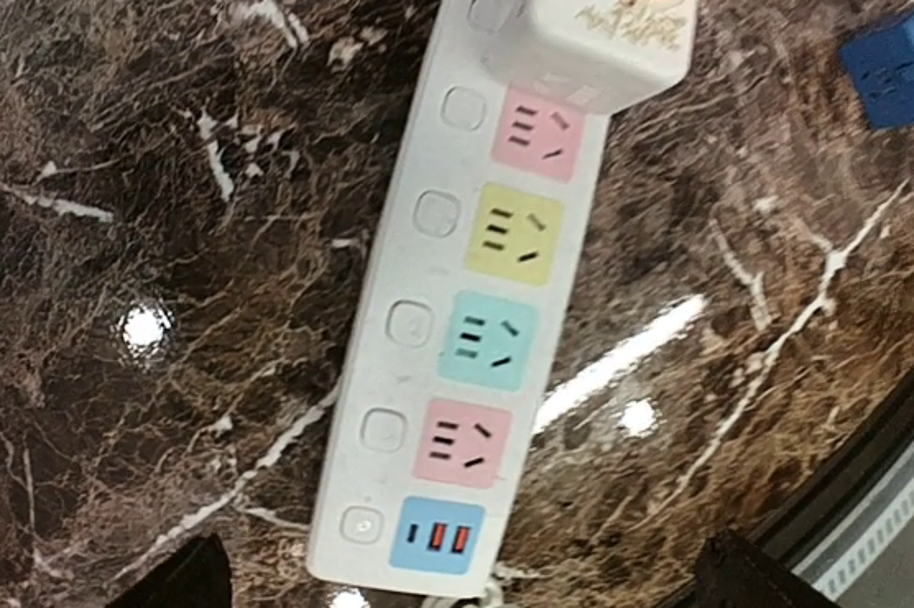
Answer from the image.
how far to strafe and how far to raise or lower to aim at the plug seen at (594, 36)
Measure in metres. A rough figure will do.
0.04 to the right; 0.09 up

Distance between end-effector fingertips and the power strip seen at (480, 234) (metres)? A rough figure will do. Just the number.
0.14

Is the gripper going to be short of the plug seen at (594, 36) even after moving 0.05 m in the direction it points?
Yes

